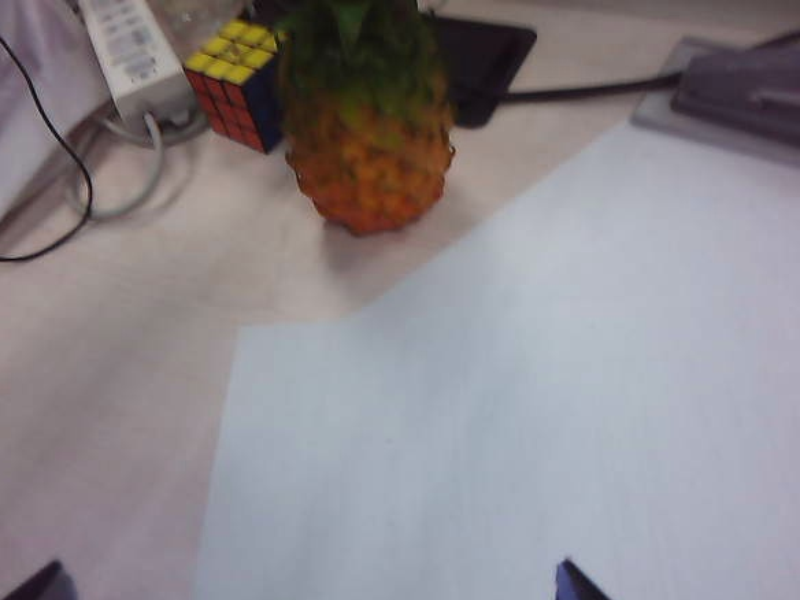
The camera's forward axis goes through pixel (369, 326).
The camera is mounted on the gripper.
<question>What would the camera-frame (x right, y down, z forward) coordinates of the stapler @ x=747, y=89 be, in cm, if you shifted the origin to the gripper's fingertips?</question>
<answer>(23.3, -17.8, 27.6)</answer>
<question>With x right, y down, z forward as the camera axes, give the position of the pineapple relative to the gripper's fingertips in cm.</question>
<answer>(0.6, -15.7, 20.9)</answer>
